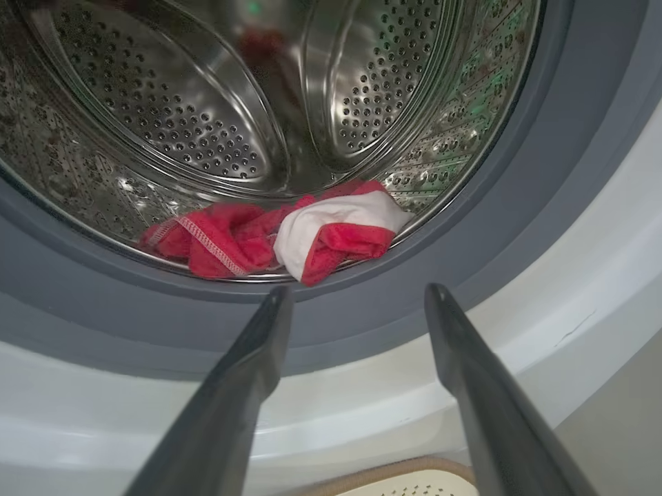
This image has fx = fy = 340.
I need the depth offset of the spot at x=503, y=208 relative to the spot at x=609, y=119, please. Answer in mm. Leave out the unit. -> 46
I need the depth offset of the spot at x=32, y=267 relative to the spot at x=621, y=45, please. Answer in mm. Leave out the unit. -> 65
I need the depth offset of the spot at x=67, y=408 relative to the spot at x=578, y=132, please. Answer in mm. Leave out the unit. -> 56
Measure the straight-line distance from the spot at x=503, y=208 to the spot at x=67, y=408. Answer in mm. Leave out the unit. -> 270
Work out how far the spot at x=344, y=424 is from the camera's viewpoint. Answer in mm. Leave out the unit. -> 253
Estimate how far the spot at x=578, y=132 lies from the spot at x=621, y=45 in the physical scene. Answer in mm. Leave out the unit. -> 35
